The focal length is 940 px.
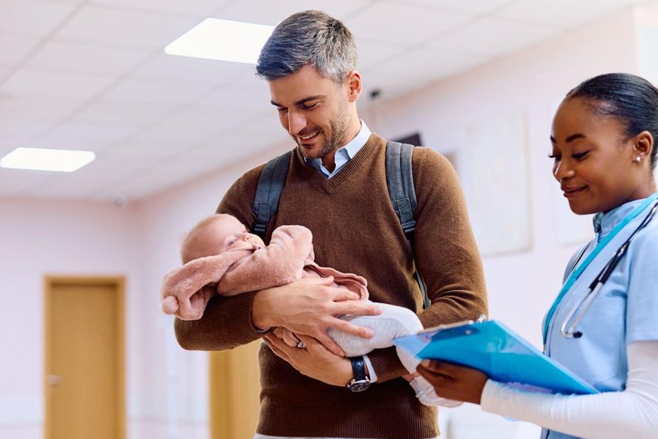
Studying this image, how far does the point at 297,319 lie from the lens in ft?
5.35

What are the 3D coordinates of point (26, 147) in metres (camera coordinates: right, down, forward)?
(-2.36, -0.56, 7.40)

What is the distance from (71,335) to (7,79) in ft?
15.9

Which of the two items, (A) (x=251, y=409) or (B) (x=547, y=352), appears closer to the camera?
(B) (x=547, y=352)

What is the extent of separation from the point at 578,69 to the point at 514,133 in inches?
21.7

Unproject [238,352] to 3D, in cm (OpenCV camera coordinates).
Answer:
(-79, 116, 818)

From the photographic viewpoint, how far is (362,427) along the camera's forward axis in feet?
5.57

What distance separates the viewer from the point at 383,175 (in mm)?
1789

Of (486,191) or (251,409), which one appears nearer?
(486,191)

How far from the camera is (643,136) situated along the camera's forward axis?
1455mm

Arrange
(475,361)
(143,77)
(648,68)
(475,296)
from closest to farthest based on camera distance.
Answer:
(475,361) → (475,296) → (648,68) → (143,77)

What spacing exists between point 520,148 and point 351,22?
49.0 inches

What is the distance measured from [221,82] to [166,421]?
15.4 ft

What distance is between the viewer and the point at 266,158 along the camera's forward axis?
313 inches

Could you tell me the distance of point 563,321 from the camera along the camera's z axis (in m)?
1.44

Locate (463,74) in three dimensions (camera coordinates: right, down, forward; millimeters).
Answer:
(829, -897, 5791)

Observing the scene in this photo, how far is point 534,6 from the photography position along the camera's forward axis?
4648mm

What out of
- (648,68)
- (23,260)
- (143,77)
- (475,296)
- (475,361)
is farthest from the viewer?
(23,260)

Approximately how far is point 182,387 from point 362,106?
12.7ft

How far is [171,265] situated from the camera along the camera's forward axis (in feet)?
30.7

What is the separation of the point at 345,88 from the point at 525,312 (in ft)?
12.3

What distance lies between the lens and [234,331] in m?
1.69
